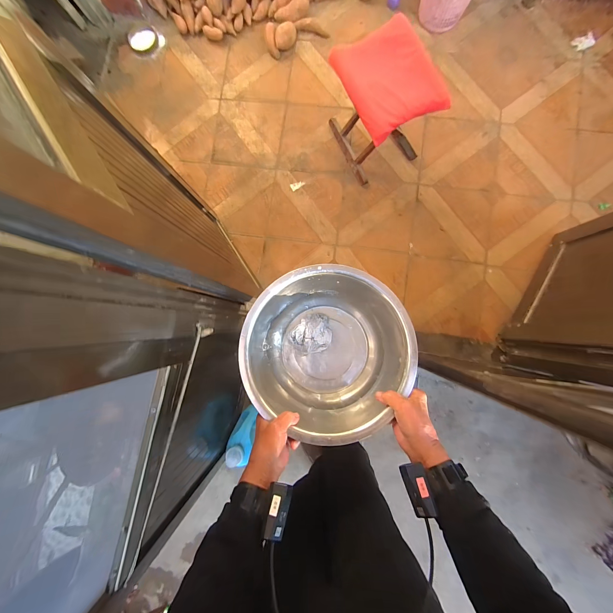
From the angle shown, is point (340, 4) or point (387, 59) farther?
point (340, 4)

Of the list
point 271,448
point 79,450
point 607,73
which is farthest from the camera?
point 607,73

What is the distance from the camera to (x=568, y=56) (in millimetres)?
1063

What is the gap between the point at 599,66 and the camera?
1049mm

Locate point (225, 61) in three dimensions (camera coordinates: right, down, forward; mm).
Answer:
(-369, -1121, 1183)

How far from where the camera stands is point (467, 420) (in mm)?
1099

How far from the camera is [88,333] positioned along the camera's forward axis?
62.5 centimetres

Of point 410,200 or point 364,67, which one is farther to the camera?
point 410,200

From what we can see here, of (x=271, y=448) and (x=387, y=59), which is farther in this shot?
(x=387, y=59)

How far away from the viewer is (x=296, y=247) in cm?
110.4

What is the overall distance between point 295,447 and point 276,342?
8.63 inches

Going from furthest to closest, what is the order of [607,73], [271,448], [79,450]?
1. [607,73]
2. [79,450]
3. [271,448]

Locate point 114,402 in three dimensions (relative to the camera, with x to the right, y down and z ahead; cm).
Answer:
(-47.1, 23.6, 63.4)

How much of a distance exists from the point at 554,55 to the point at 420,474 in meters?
1.660

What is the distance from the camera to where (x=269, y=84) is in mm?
1163

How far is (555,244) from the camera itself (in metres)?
1.004

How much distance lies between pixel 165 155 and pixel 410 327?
1286 mm

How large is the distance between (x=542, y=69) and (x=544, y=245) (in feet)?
2.427

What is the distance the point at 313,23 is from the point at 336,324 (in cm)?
139.5

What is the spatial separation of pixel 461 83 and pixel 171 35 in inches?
53.82

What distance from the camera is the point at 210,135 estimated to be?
1171mm

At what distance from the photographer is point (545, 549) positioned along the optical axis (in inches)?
42.31

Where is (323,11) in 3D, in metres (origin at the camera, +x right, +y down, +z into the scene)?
(0.076, -1.293, 1.133)
